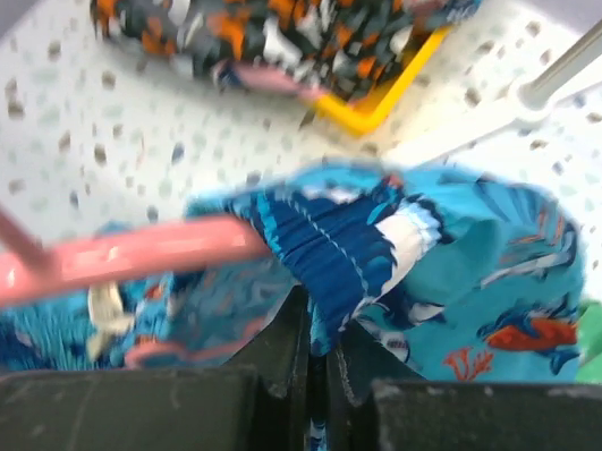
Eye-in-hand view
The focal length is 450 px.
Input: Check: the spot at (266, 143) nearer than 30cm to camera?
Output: Nope
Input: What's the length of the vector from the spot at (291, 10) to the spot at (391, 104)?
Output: 13.0cm
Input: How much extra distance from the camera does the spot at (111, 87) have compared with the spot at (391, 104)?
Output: 7.5cm
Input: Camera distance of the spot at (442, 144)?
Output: 48.3cm
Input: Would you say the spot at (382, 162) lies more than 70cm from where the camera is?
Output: Nope
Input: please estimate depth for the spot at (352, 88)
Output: 47.4cm
